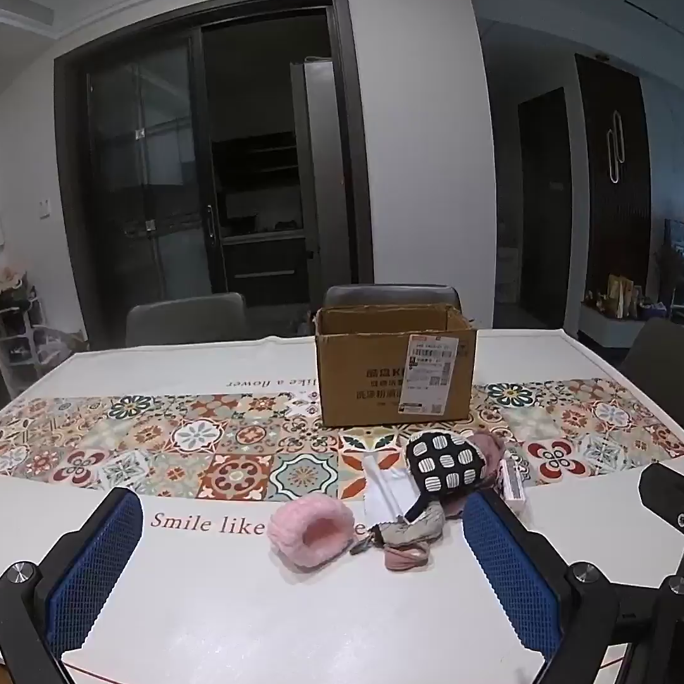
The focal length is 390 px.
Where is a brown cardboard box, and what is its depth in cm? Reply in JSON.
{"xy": [361, 342], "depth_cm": 53.3}
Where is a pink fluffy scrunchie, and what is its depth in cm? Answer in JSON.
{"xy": [312, 528], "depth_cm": 36.4}
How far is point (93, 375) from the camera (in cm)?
89.4
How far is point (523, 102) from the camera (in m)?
2.491
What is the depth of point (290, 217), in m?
3.646
